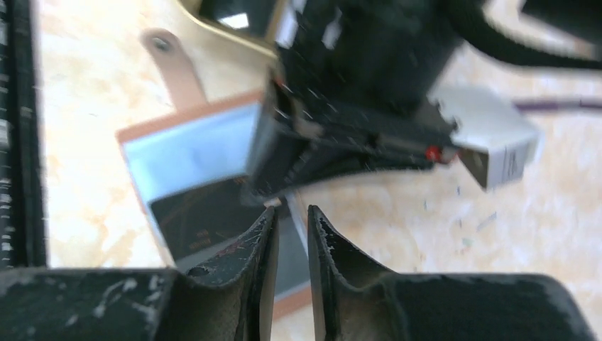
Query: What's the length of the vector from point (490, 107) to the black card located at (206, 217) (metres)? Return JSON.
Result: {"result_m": 0.192}
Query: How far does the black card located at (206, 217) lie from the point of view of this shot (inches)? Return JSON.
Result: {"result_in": 8.0}
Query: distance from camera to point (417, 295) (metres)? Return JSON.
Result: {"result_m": 0.032}
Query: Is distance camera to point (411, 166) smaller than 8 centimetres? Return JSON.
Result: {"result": false}
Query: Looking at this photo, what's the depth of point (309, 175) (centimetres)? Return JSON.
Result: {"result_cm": 18.0}
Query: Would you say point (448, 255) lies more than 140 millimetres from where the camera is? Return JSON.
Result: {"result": true}
